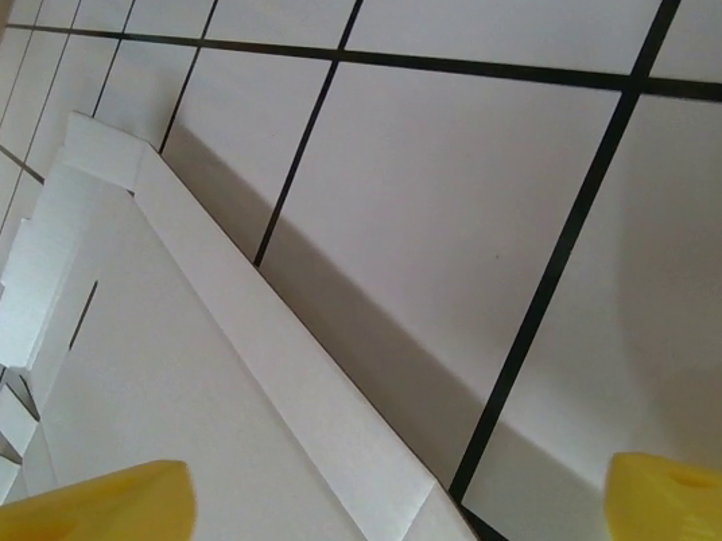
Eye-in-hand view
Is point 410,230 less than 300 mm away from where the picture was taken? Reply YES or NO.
YES

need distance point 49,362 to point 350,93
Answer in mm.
The direct distance between point 49,362 and point 350,93 works out to 222 mm.

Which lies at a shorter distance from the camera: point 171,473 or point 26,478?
Of point 171,473 and point 26,478, the camera is closer to point 171,473.

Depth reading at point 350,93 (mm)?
Point 350,93 sits 170 mm from the camera.

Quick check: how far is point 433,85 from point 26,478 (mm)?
A string stretched from point 433,85 to point 26,478 would measure 279 mm.

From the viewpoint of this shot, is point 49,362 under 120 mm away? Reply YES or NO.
NO

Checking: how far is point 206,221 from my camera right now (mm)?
Point 206,221 lies at roughly 195 mm from the camera.

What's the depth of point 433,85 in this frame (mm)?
The range from the camera to point 433,85 is 148 mm.

